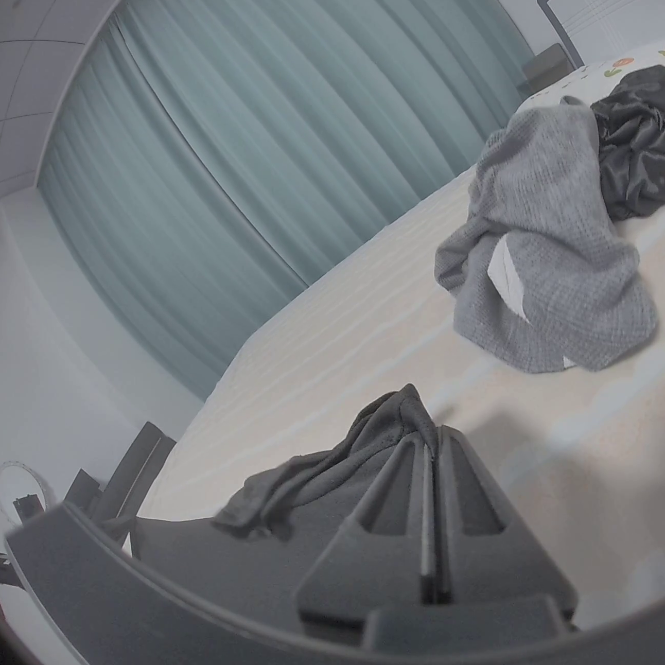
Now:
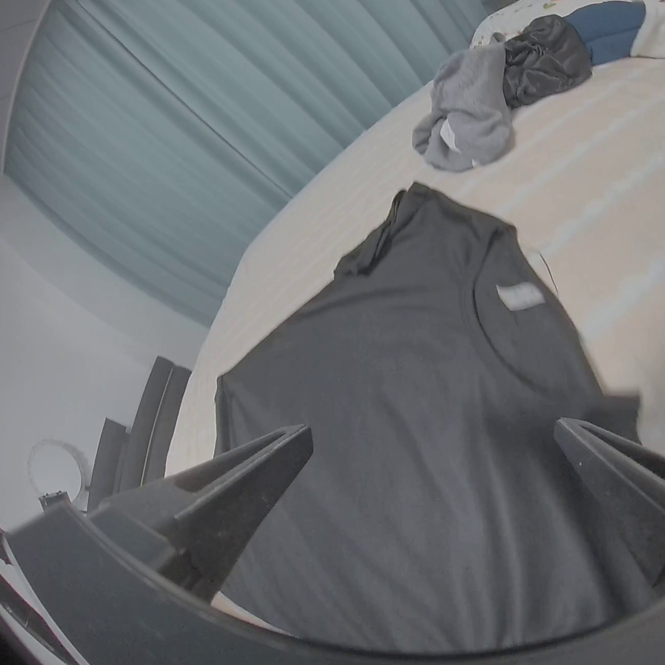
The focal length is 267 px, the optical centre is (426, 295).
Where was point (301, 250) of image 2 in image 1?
[270, 396]
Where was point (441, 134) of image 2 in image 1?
[491, 271]
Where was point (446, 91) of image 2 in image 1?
[504, 187]
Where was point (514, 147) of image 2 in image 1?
[660, 335]
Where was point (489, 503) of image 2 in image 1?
out of view
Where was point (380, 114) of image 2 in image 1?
[407, 207]
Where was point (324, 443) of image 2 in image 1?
out of view
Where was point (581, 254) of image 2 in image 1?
out of view
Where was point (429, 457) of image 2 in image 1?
out of view
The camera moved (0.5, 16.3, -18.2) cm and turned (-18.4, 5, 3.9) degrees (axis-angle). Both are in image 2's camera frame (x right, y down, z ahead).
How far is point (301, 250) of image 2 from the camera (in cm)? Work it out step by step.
In image 1: (270, 396)
Lens distortion: too large to triangulate
Depth by eye ~ 58.5 cm
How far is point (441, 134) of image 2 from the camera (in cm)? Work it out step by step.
In image 1: (491, 271)
Lens distortion: too large to triangulate
Depth by eye ~ 36.8 cm
